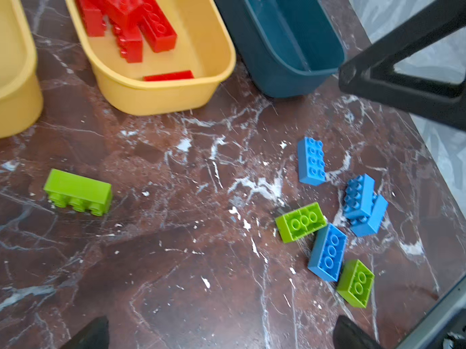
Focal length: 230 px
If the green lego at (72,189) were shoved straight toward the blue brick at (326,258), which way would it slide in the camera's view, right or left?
Right.

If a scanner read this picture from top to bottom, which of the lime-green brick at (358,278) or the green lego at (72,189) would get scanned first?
The green lego.

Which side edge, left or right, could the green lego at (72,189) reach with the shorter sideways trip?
Left.

